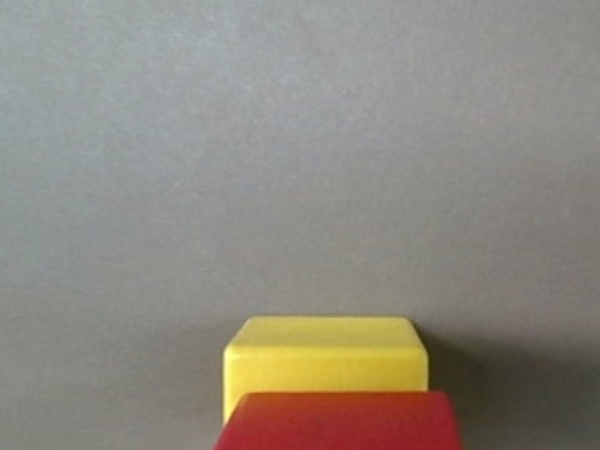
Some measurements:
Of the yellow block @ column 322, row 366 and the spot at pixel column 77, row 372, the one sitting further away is the spot at pixel column 77, row 372.
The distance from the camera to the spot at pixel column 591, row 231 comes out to 22.5 cm.
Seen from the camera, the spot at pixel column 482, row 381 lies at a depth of 22.9 cm.
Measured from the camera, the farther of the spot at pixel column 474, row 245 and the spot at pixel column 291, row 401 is the spot at pixel column 474, row 245.
